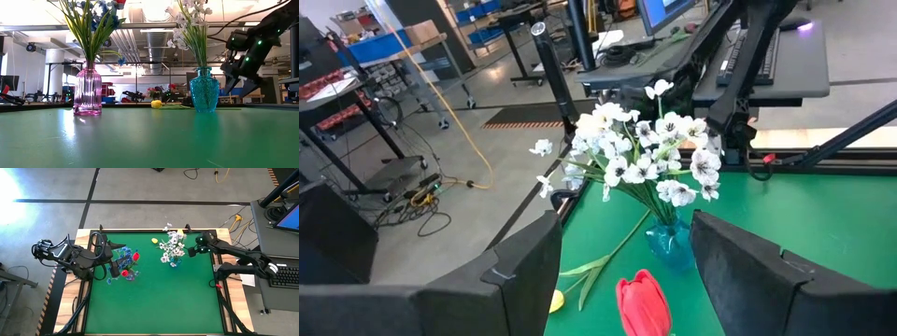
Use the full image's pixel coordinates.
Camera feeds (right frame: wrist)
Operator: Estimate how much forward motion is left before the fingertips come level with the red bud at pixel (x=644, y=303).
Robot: 5.2 centimeters
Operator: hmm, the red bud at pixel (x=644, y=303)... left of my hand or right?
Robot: right
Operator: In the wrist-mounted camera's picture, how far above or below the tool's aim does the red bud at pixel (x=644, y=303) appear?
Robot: down by 8.6 centimeters
